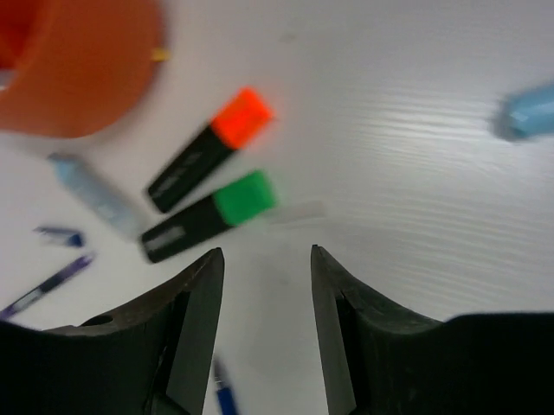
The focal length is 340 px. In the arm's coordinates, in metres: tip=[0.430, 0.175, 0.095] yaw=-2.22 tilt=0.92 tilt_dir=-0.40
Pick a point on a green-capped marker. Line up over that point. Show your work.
Green-capped marker: pixel (243, 199)
Spot straight below the gripper: (305, 240)
Offset right in the picture: about -0.036 m
Offset up in the picture: about 0.027 m
Picture right, in the arm's axes = (cos(yaw), sin(yaw)) = (cos(-2.22), sin(-2.22)) = (-0.605, -0.797)
Picture up, in the arm's axes = (-sin(yaw), cos(yaw)) = (0.797, -0.605)
Move = offset right * picture right + offset up * picture up = -0.036 * (-0.605, -0.797) + 0.027 * (0.797, -0.605) = (0.043, 0.012) m
New position = tip + move = (0.430, 0.175) + (0.043, 0.012) = (0.473, 0.187) m
Length of the move = sqrt(0.043^2 + 0.012^2) = 0.045 m
Lined up to begin with (within 0.02 m)? 0.045 >= 0.02, so no
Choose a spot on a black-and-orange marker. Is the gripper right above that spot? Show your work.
Black-and-orange marker: pixel (245, 116)
Spot straight below the gripper: (305, 240)
Offset right in the picture: about -0.032 m
Offset up in the picture: about 0.077 m
Picture right, in the arm's axes = (cos(yaw), sin(yaw)) = (cos(-2.22), sin(-2.22)) = (-0.605, -0.797)
Picture up, in the arm's axes = (-sin(yaw), cos(yaw)) = (0.797, -0.605)
Move = offset right * picture right + offset up * picture up = -0.032 * (-0.605, -0.797) + 0.077 * (0.797, -0.605) = (0.081, -0.021) m
New position = tip + move = (0.430, 0.175) + (0.081, -0.021) = (0.511, 0.154) m
Length of the move = sqrt(0.081^2 + (-0.021)^2) = 0.084 m
Lined up (within 0.02 m)? 0.084 >= 0.02, so no
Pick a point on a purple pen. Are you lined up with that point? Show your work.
Purple pen: pixel (83, 261)
Spot straight below the gripper: (305, 240)
Offset right in the picture: about -0.178 m
Offset up in the picture: about -0.018 m
Picture right, in the arm's axes = (cos(yaw), sin(yaw)) = (cos(-2.22), sin(-2.22)) = (-0.605, -0.797)
Picture up, in the arm's axes = (-sin(yaw), cos(yaw)) = (0.797, -0.605)
Move = offset right * picture right + offset up * picture up = -0.178 * (-0.605, -0.797) + (-0.018) * (0.797, -0.605) = (0.093, 0.153) m
New position = tip + move = (0.430, 0.175) + (0.093, 0.153) = (0.523, 0.328) m
Length of the move = sqrt(0.093^2 + 0.153^2) = 0.179 m
Lined up (within 0.02 m)? 0.179 >= 0.02, so no
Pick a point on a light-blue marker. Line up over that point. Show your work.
Light-blue marker: pixel (95, 194)
Spot straight below the gripper: (305, 240)
Offset right in the picture: about -0.155 m
Offset up in the picture: about 0.034 m
Picture right, in the arm's axes = (cos(yaw), sin(yaw)) = (cos(-2.22), sin(-2.22)) = (-0.605, -0.797)
Picture up, in the arm's axes = (-sin(yaw), cos(yaw)) = (0.797, -0.605)
Move = offset right * picture right + offset up * picture up = -0.155 * (-0.605, -0.797) + 0.034 * (0.797, -0.605) = (0.121, 0.103) m
New position = tip + move = (0.430, 0.175) + (0.121, 0.103) = (0.551, 0.278) m
Length of the move = sqrt(0.121^2 + 0.103^2) = 0.159 m
Lined up to begin with (within 0.02 m)? 0.159 >= 0.02, so no
